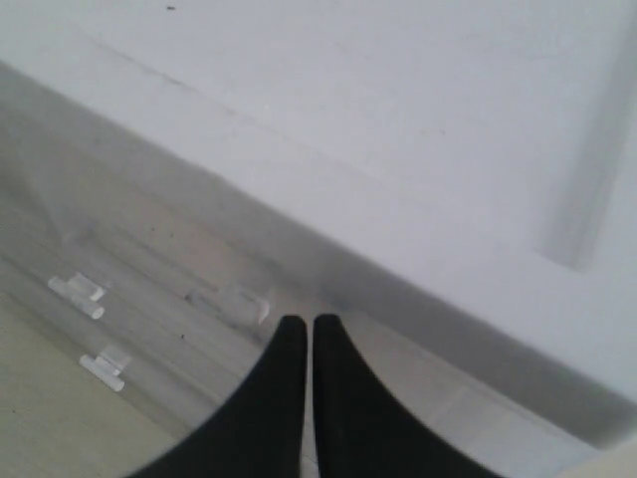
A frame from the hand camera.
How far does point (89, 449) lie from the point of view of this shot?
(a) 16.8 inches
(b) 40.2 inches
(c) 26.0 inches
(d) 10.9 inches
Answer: (d) 10.9 inches
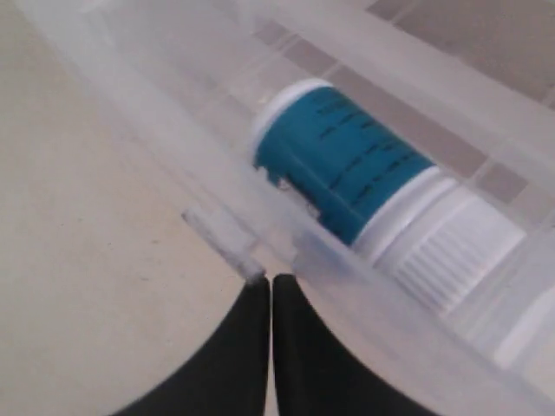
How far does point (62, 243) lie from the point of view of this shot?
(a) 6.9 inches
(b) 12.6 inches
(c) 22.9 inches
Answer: (b) 12.6 inches
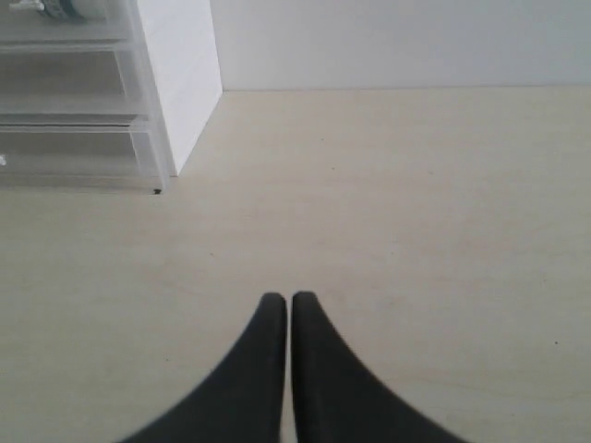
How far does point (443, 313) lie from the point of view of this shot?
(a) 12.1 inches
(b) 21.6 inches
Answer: (a) 12.1 inches
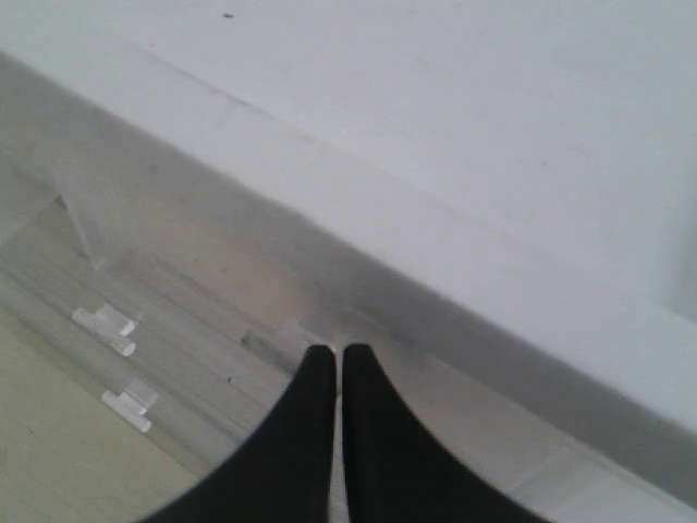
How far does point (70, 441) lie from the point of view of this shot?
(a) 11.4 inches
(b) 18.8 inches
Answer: (a) 11.4 inches
